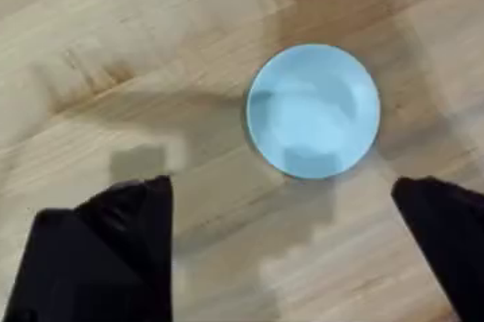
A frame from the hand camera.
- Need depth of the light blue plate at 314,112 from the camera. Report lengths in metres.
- 0.422 metres
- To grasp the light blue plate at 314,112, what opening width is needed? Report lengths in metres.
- 0.117 metres
